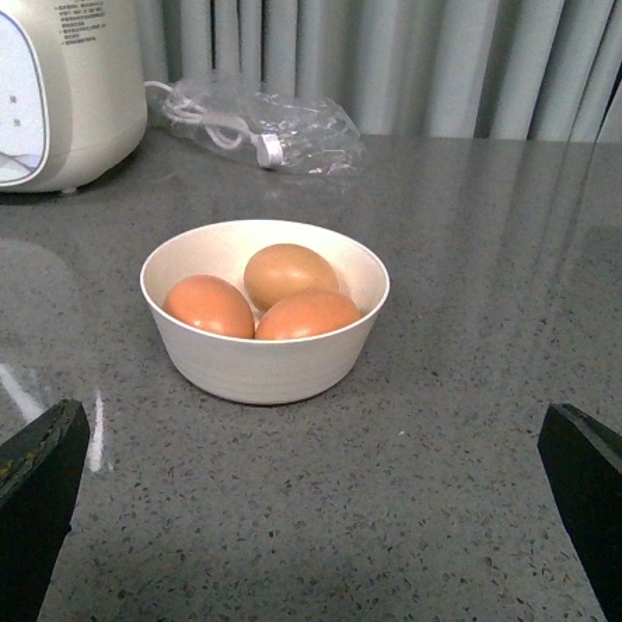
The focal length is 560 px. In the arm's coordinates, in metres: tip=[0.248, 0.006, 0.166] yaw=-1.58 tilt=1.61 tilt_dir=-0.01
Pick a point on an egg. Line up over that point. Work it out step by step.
Egg: at (203, 300)
Going straight down, the gripper lands: below the picture
Offset right in the picture ≈ -0.034 m
Offset up in the picture ≈ 0.147 m
Picture right, in the arm's axes = (cos(yaw), sin(yaw)) = (cos(-1.58), sin(-1.58)) = (-0.009, -1.000)
Picture up, in the arm's axes = (-sin(yaw), cos(yaw)) = (1.000, -0.009)
Move = offset right · picture right + offset up · picture up = -0.034 · (-0.009, -1.000) + 0.147 · (1.000, -0.009) = (0.147, 0.033) m
Target = tip + move = (0.248, 0.006) + (0.147, 0.033) = (0.395, 0.039) m
Distance to move = √(0.147² + 0.033²) = 0.151 m
Already lined up (within 0.02 m)? 0.151 ≥ 0.02, so no
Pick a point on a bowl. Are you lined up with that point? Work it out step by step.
Bowl: at (244, 370)
Going straight down, the gripper lands: below the picture
Offset right in the picture ≈ -0.016 m
Offset up in the picture ≈ 0.114 m
Picture right, in the arm's axes = (cos(yaw), sin(yaw)) = (cos(-1.58), sin(-1.58)) = (-0.009, -1.000)
Picture up, in the arm's axes = (-sin(yaw), cos(yaw)) = (1.000, -0.009)
Move = offset right · picture right + offset up · picture up = -0.016 · (-0.009, -1.000) + 0.114 · (1.000, -0.009) = (0.114, 0.015) m
Target = tip + move = (0.248, 0.006) + (0.114, 0.015) = (0.362, 0.021) m
Distance to move = √(0.114² + 0.015²) = 0.115 m
Lined up (within 0.02 m)? 0.115 ≥ 0.02, so no
